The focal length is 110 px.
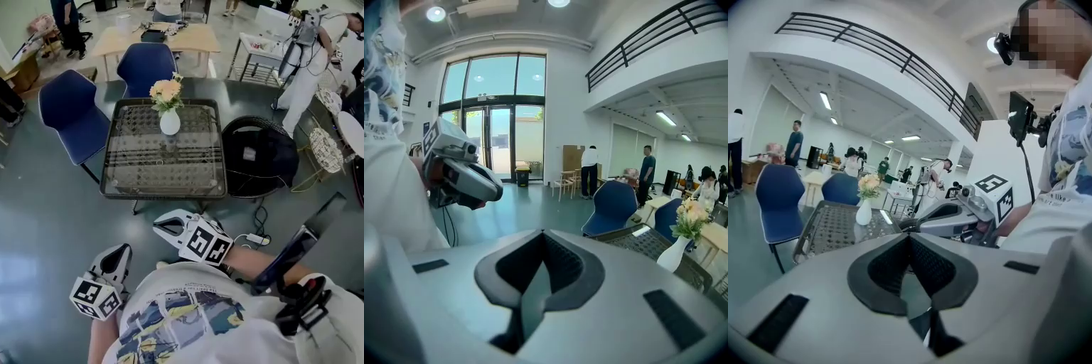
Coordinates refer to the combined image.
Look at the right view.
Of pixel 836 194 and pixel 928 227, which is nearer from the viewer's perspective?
pixel 928 227

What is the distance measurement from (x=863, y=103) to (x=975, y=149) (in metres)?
3.87

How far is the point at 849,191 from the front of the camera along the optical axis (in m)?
1.13

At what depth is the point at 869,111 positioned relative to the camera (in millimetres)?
3128

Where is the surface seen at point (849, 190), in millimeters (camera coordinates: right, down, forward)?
(-702, 95, 1135)

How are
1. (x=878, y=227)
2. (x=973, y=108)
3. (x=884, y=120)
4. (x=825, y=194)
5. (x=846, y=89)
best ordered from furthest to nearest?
(x=973, y=108), (x=884, y=120), (x=846, y=89), (x=825, y=194), (x=878, y=227)

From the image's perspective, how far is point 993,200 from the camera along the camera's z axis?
0.481ft

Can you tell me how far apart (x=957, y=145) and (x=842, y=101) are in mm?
3949

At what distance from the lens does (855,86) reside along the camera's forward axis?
1911 millimetres

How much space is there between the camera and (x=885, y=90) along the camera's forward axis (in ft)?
5.34

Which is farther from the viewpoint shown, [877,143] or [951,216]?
[877,143]

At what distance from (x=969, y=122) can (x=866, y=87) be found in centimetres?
324.0

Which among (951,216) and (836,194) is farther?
(836,194)

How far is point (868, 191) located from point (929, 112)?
2.22m

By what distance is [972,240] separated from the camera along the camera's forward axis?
0.601 feet

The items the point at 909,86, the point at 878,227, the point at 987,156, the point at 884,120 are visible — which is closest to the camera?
the point at 878,227

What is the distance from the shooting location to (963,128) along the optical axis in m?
2.70

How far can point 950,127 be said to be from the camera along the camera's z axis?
2.46m

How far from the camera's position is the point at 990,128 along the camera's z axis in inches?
112.68

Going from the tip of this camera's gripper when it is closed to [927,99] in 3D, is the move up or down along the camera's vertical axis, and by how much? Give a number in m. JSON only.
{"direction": "up", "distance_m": 1.794}

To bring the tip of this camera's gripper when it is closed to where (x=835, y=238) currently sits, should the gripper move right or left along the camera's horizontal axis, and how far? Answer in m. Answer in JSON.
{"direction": "left", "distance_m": 0.410}

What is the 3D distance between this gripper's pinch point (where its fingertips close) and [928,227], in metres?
0.07

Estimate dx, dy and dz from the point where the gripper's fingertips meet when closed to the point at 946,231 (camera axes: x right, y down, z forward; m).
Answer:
(0.058, 0.031, 0.058)

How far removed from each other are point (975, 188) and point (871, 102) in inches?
139.08

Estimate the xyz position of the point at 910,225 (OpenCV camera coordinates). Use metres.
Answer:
(0.006, 0.468, 1.118)

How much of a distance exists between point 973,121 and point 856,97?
3.81m

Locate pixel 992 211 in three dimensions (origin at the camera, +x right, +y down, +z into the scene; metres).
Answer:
(0.144, 0.052, 0.159)
